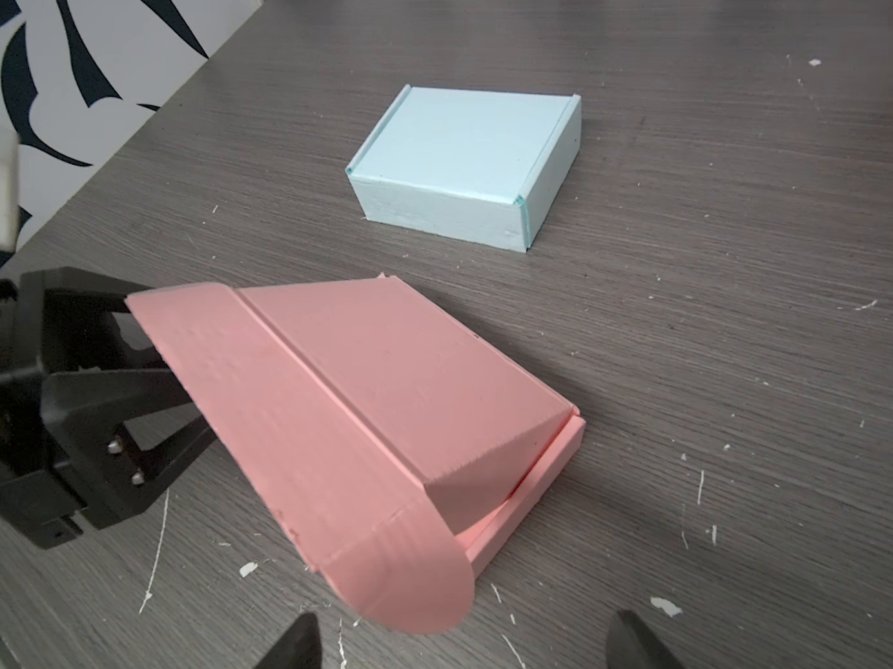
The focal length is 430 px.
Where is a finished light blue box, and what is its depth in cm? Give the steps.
Position in the image: (458, 167)
Edge pixels: (446, 236), (477, 91)
Size in the image = sqrt((477 - 446)^2 + (236 - 91)^2) = 148 px
Physical size: about 11.1 cm
Distance from the camera = focal length * physical size / size in the image = 430 * 11.1 / 148 = 32.2 cm
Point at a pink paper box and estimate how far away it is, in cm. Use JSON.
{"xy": [398, 441], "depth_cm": 15.2}
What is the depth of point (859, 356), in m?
0.226
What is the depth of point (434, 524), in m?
0.130
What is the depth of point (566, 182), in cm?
33.3
